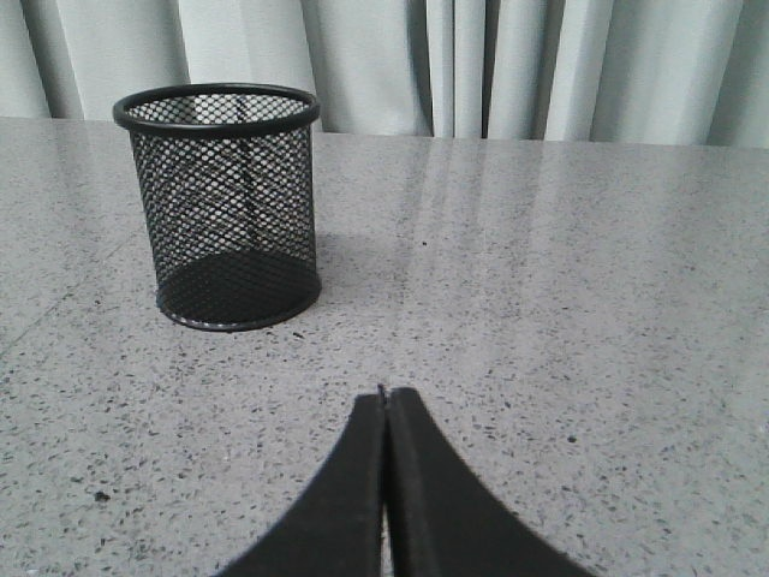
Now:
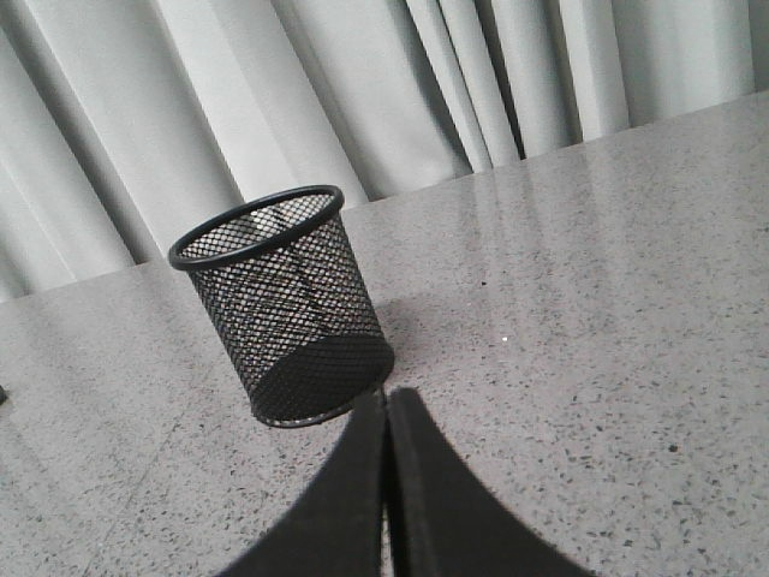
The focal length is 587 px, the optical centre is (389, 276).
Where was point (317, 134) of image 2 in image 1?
[290, 43]
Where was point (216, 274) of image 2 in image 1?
[165, 145]
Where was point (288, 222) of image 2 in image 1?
[250, 118]
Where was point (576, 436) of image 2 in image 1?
[484, 407]
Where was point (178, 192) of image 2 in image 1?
[120, 54]
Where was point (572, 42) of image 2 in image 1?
[565, 40]
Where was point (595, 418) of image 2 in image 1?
[505, 395]
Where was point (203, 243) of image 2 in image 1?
[152, 110]
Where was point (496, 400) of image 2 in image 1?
[415, 355]
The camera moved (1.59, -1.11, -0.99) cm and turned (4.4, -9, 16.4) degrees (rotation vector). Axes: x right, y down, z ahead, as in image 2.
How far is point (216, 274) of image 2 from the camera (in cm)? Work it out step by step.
Match in image 1: (165, 145)
Lens distortion: small
Without the rotation = (165, 145) rotated by (-4.4, 9, -16.4) degrees = (246, 248)
Parallax in x = 246 - 216 = 30 px
Pixels from centre = 246 - 389 = -143 px
Depth = (focal length * move right - pixels from centre * move ahead) / parallax = (587 * 1.59 - (-143) * (-0.99)) / 30 = (933.33 - 141.57) / 30 = 791.76 / 30 = 26.4 cm
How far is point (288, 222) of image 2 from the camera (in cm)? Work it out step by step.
Match in image 1: (250, 118)
Lens distortion: small
Without the rotation = (250, 118) rotated by (-4.4, 9, -16.4) degrees = (314, 199)
Parallax in x = 314 - 288 = 26 px
Pixels from centre = 314 - 389 = -75 px
Depth = (focal length * move right - pixels from centre * move ahead) / parallax = (587 * 1.59 - (-75) * (-0.99)) / 26 = (933.33 - 74.25) / 26 = 859.08 / 26 = 33.0 cm
